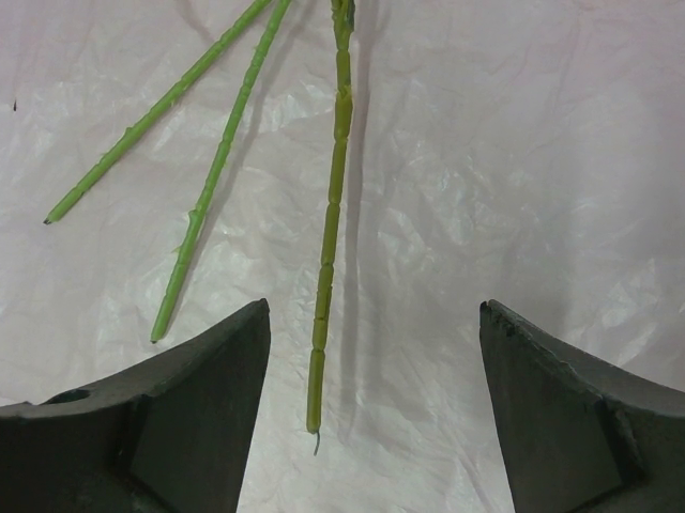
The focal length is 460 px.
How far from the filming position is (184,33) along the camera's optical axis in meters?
0.23

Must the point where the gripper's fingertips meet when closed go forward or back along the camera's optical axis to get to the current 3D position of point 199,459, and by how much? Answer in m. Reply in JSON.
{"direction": "back", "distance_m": 0.056}

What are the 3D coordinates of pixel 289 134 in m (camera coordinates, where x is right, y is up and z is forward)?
(-0.024, 0.056, 0.215)

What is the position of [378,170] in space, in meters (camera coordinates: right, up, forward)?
(0.016, 0.038, 0.202)

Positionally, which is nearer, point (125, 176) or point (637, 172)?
point (637, 172)

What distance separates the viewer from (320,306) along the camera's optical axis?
20.5cm

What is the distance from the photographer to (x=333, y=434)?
19.9 centimetres

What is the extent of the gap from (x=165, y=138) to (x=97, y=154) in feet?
0.12

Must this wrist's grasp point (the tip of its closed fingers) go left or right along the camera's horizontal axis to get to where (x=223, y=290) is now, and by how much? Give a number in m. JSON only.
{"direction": "left", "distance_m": 0.064}

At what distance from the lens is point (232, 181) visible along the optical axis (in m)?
0.22

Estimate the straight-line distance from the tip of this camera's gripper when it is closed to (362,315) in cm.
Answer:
5.1

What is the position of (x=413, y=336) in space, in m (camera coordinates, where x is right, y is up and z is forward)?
(0.030, -0.034, 0.193)

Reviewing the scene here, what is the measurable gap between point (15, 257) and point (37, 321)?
0.04 metres

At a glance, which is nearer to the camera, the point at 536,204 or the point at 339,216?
the point at 536,204

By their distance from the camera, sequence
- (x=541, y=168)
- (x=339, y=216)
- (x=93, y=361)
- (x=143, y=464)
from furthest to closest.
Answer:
(x=93, y=361) → (x=339, y=216) → (x=541, y=168) → (x=143, y=464)

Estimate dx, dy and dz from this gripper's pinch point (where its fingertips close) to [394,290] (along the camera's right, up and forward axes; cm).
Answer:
(1.3, 0.3, 4.8)

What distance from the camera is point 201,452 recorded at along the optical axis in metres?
0.10

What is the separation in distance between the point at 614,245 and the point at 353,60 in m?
0.14

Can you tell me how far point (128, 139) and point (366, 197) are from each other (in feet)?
0.40

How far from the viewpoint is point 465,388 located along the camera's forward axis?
0.18 m

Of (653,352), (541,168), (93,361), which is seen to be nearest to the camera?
(653,352)

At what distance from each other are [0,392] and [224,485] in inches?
7.61

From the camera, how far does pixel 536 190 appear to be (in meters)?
0.18

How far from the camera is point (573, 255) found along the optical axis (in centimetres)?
17.3

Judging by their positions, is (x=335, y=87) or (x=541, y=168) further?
(x=335, y=87)

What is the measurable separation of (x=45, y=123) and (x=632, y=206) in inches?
10.89

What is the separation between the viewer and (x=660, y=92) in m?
0.17
